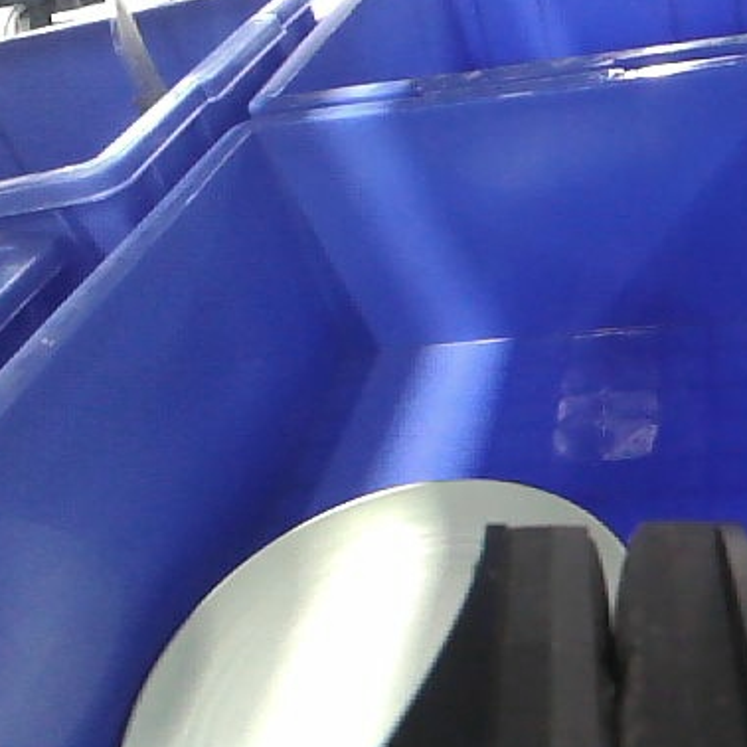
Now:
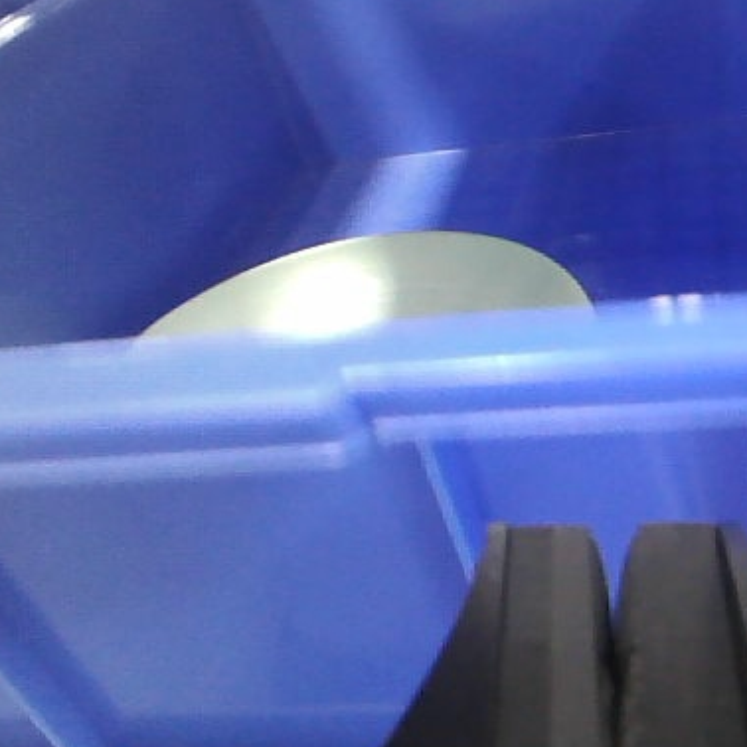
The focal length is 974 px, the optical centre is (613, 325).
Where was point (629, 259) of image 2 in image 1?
[682, 495]
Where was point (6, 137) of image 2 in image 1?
[67, 439]
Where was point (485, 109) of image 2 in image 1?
[529, 303]
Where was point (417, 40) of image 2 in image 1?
[464, 241]
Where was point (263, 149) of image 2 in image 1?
[309, 352]
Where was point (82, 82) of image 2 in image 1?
[139, 352]
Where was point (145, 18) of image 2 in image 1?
[198, 262]
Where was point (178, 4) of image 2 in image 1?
[230, 234]
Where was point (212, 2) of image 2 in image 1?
[261, 220]
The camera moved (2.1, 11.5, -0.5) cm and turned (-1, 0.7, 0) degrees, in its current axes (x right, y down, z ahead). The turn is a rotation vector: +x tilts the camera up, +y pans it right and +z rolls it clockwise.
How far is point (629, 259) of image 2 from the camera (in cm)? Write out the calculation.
Same point in image 1: (682, 495)
Lens distortion: small
Corrected for the turn = (682, 495) rotated by (1, -0.7, 0) degrees = (670, 477)
Parallax in y = 477 - 259 = 218 px
Pixels from centre = 477 - 325 = 152 px
Depth = (focal length * move down - pixels from centre * move ahead) / parallax = (974 * 11.5 - 152 * (-0.5)) / 218 = (11201 - (-76)) / 218 = 11277 / 218 = 51.7 cm
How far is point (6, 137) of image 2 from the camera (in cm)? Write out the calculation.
Same point in image 1: (67, 439)
Lens distortion: small
Corrected for the turn = (67, 439) rotated by (1, -0.7, 0) degrees = (52, 423)
Parallax in y = 423 - 137 = 286 px
Pixels from centre = 423 - 325 = 98 px
Depth = (focal length * move down - pixels from centre * move ahead) / parallax = (974 * 11.5 - 98 * (-0.5)) / 286 = (11201 - (-49)) / 286 = 11250 / 286 = 39.3 cm
